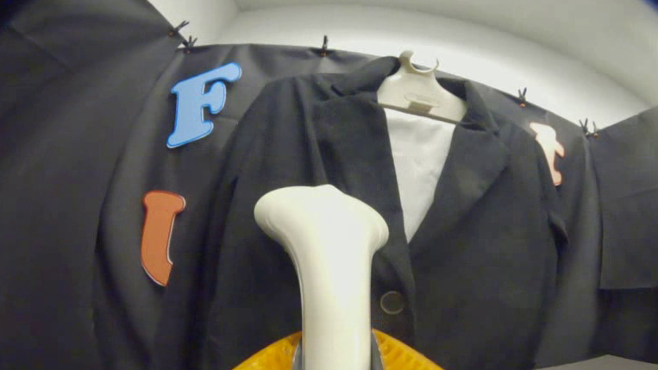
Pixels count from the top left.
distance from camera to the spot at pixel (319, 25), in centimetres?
115.5 cm
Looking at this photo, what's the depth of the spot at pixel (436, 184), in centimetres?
23.8 cm
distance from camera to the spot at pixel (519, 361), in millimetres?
172 mm
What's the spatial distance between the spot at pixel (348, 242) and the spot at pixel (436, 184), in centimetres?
14.1 cm
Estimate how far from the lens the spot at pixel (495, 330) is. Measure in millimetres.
191 mm
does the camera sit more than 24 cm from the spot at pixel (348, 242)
no
